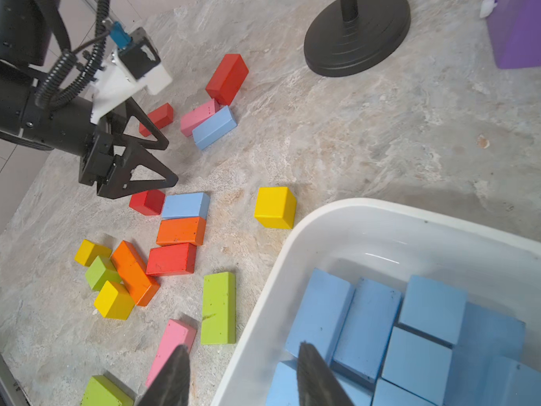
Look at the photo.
the pink block located at 205,110 approach depth from the jaw tips ... 33.8 centimetres
the orange block located at 142,286 approach depth from the jaw tips ... 17.6 centimetres
the red cube located at 229,76 approach depth from the jaw tips ... 34.4 centimetres
the pink block located at 205,110 alignment move from the gripper's centerline ... left: 5.8 centimetres; up: 3.0 centimetres
lateral and vertical gripper move to the red cube located at 229,76 ... left: 2.3 centimetres; up: 7.2 centimetres
